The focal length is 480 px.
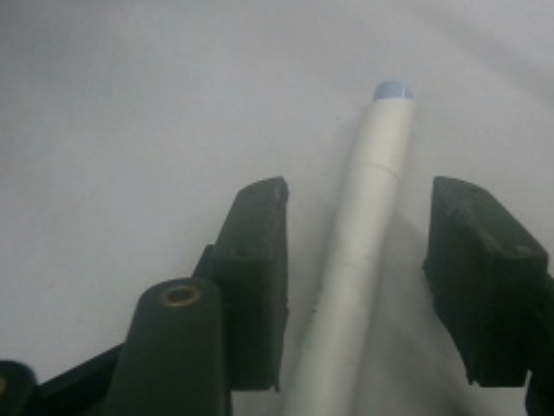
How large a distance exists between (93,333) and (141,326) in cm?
4.6

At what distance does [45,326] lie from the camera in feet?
0.34

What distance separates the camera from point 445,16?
0.479ft

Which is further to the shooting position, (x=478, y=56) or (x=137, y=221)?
(x=478, y=56)

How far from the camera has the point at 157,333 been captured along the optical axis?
0.204 feet

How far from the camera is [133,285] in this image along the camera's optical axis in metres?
0.11

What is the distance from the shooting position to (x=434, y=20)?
5.71 inches

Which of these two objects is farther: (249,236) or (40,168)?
(40,168)

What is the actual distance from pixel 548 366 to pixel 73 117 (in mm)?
125

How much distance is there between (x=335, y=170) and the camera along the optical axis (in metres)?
0.12

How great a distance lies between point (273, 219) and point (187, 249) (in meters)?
0.04

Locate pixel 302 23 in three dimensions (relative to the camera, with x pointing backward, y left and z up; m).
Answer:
(-0.148, -0.008, 0.056)

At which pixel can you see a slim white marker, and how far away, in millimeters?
(359, 278), 94 millimeters

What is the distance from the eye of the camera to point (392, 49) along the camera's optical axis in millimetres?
140

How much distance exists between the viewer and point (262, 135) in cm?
12.6

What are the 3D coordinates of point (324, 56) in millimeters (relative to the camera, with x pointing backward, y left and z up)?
(-140, -14, 44)

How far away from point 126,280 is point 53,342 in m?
0.02

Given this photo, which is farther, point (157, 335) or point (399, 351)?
point (399, 351)
